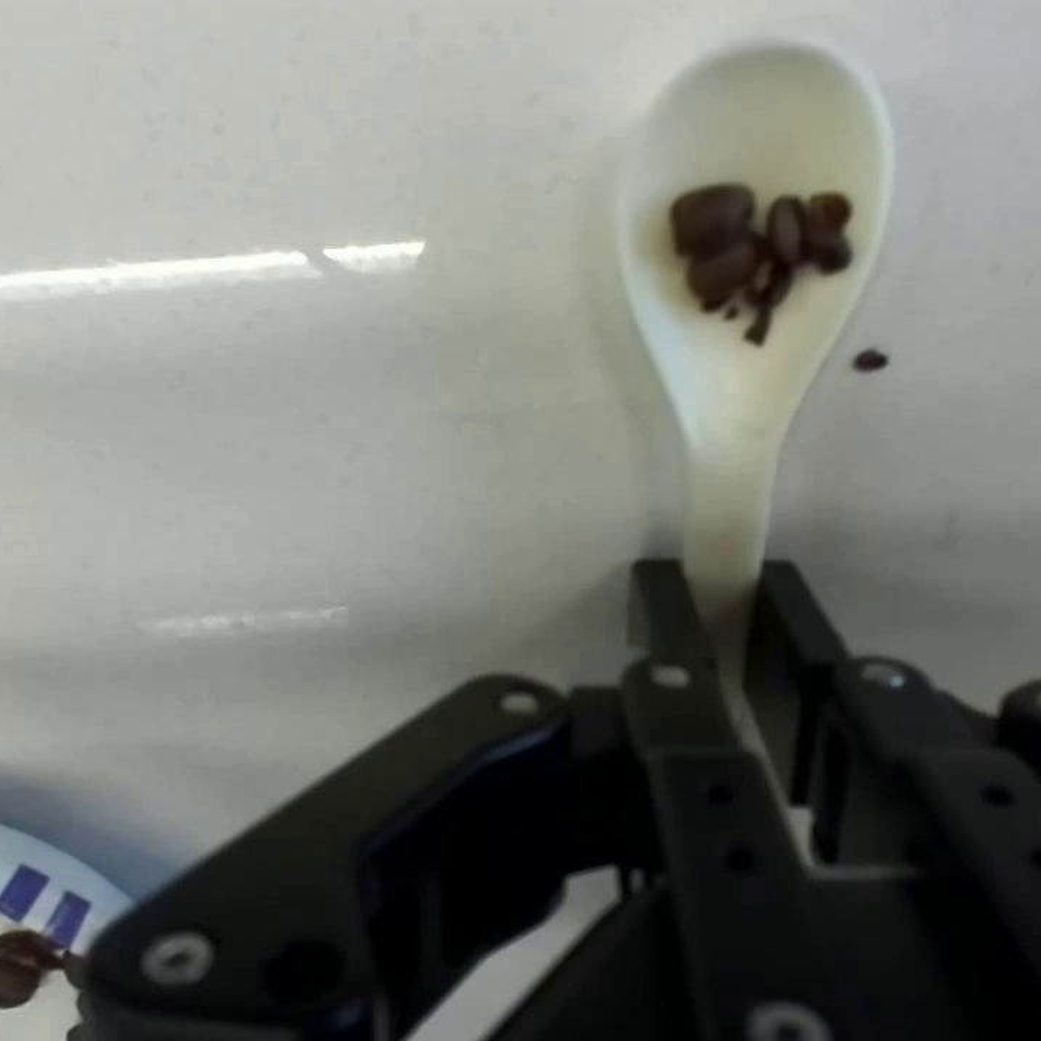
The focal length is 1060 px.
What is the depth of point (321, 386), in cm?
16.0
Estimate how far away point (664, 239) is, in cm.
14.7
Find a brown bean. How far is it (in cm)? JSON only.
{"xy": [713, 211], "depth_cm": 14.1}
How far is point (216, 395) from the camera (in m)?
0.161
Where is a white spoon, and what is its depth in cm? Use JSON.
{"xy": [764, 120], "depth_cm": 14.0}
